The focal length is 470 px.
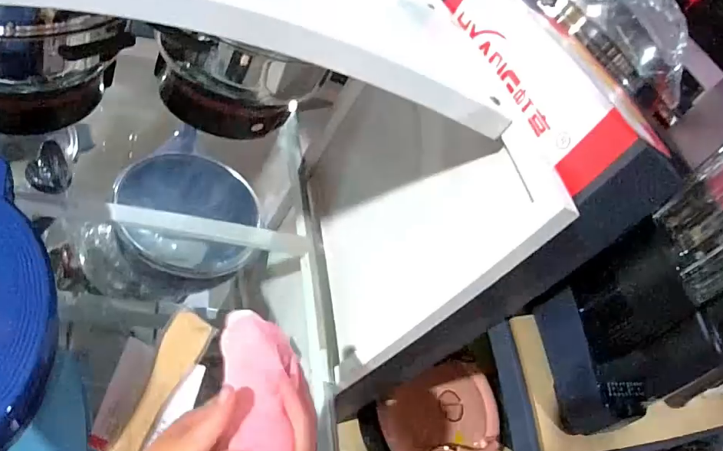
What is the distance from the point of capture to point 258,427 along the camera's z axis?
31.5cm

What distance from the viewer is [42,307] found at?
0.37 metres

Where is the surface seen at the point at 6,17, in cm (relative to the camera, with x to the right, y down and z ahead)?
(-43.4, -31.6, 45.4)

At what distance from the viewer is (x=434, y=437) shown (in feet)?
2.80

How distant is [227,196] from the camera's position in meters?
1.02

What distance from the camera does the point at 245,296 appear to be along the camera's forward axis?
3.517ft

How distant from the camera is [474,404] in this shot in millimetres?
955

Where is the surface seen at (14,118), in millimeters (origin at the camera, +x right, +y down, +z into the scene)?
(-511, -200, 575)

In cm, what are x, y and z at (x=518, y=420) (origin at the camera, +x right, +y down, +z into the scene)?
(20.4, 22.6, 52.6)

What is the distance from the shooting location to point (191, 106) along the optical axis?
2.545 feet

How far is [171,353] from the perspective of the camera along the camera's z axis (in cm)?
50.1

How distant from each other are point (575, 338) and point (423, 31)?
1.300 feet

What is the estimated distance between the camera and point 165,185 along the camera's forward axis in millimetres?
968
